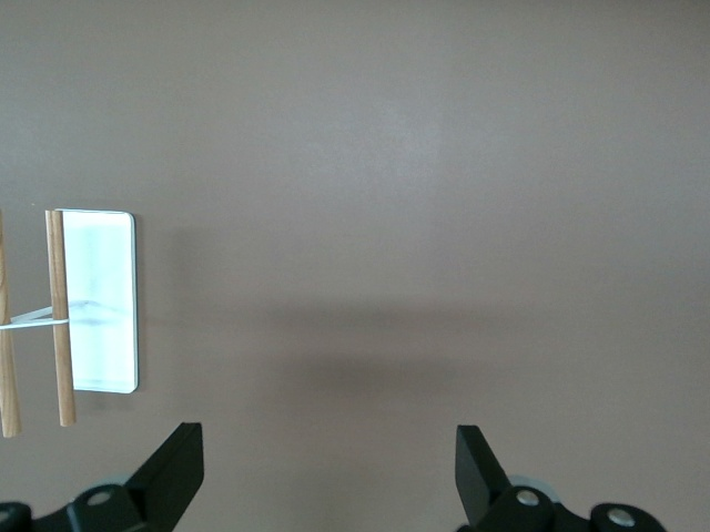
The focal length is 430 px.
What's the range from the camera to the spot at pixel (x=282, y=290), in cm? Use a full sentence. Answer: Along the camera's viewing axis, the spot at pixel (x=282, y=290) is 54.3 cm out.
please estimate depth for the spot at pixel (x=8, y=238)
Give it in cm. Use a full sentence. Answer: The picture puts the spot at pixel (x=8, y=238) at a depth of 56.0 cm.
is the spot at pixel (x=434, y=251) closer than 70 cm to the camera
True or false? Answer: true
